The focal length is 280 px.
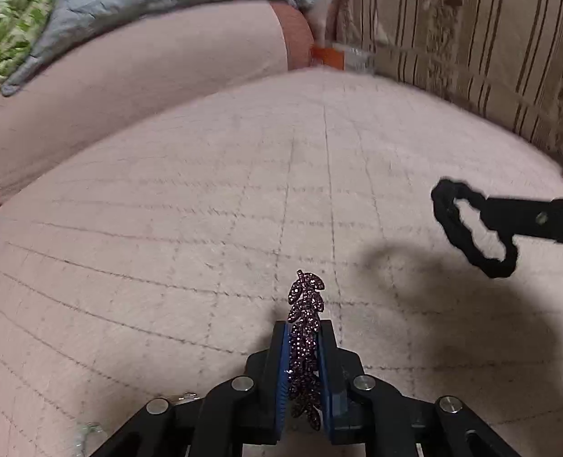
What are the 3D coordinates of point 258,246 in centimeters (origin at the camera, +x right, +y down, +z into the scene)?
(-1.5, 1.1, 17.6)

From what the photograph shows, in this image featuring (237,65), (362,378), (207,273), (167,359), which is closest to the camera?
(362,378)

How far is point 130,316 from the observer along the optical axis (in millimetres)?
143

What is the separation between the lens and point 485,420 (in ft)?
0.270

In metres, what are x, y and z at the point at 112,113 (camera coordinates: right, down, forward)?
(-0.286, -0.199, 0.379)

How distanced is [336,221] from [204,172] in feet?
0.428

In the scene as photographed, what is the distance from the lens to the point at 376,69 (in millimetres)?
496

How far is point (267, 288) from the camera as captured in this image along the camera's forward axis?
6.03 inches

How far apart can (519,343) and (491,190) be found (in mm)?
162

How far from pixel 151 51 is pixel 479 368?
0.569 metres

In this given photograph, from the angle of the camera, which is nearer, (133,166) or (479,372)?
(479,372)

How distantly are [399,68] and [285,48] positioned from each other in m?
0.234

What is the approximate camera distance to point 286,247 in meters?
0.174

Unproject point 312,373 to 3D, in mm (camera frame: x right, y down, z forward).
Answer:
(11, 56, 97)

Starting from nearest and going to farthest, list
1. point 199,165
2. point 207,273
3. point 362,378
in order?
point 362,378, point 207,273, point 199,165

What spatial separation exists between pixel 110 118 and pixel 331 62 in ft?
1.445

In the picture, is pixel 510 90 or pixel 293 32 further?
pixel 293 32

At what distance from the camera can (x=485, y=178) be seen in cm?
22.6

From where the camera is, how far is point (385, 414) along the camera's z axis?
5.7cm

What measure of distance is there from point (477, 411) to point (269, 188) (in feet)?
0.670

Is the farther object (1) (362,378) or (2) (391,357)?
(2) (391,357)

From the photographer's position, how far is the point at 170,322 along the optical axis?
0.140 metres

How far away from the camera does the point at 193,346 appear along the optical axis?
0.130 meters
